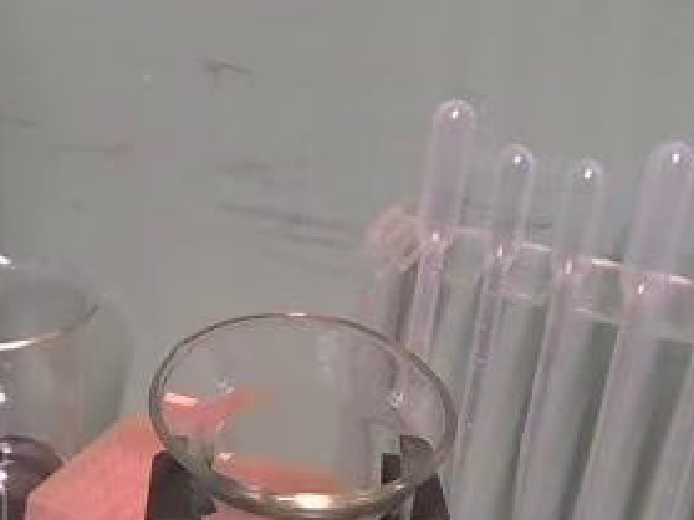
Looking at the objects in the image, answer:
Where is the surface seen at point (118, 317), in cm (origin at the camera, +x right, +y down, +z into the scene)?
(-11.0, 2.7, 46.5)

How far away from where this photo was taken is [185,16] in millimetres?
402

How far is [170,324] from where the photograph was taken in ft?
1.496

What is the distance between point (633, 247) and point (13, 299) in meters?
0.267

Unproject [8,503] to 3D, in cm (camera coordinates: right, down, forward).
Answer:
(-14.1, 10.1, 40.4)

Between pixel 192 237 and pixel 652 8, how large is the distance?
0.212 metres

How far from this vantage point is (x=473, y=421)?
16.43 inches

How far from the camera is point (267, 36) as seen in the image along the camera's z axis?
393 mm

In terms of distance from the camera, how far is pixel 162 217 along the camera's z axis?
1.438 ft

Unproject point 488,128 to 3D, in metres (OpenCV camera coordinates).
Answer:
(0.053, -0.050, 0.375)

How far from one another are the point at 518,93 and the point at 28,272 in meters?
0.231

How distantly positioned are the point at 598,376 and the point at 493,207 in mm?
78

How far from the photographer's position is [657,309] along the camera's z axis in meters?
0.368

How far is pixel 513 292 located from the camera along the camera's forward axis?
0.370 m

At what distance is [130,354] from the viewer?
1.542ft

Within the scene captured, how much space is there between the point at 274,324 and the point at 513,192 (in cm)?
22.6

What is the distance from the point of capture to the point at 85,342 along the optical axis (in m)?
0.407

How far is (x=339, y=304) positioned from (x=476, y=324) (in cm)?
6.0
